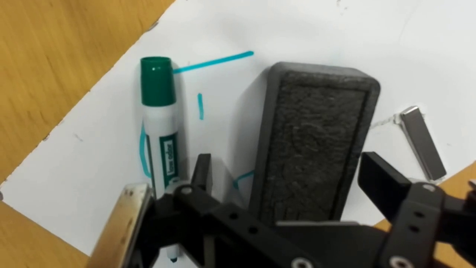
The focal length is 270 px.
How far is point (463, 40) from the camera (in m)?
0.153
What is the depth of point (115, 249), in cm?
8.1
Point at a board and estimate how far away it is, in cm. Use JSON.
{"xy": [93, 156], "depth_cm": 17.3}
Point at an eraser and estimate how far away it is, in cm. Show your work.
Position in the image: (312, 144)
Edge pixels: (258, 139), (360, 154)
Size in pixels = sqrt((360 - 258)^2 + (154 - 139)^2) = 103 px
Real size ≈ 5.2 cm
Depth = focal length * real size / size in pixels = 270 * 5.2 / 103 = 13.6 cm
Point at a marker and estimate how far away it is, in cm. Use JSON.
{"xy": [159, 115], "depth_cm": 14.2}
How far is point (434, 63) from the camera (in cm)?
15.7
